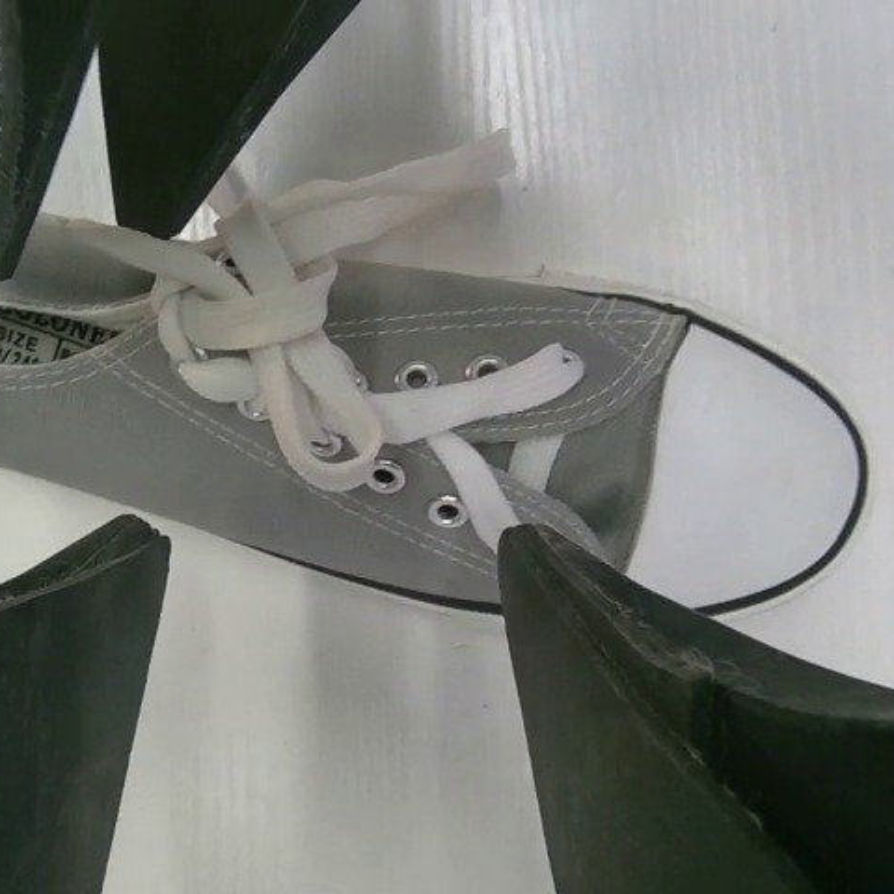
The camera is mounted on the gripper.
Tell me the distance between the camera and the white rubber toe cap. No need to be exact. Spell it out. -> Seventeen centimetres
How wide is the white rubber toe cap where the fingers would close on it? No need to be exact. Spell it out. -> Five centimetres
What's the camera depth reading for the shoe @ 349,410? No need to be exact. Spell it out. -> Sixteen centimetres
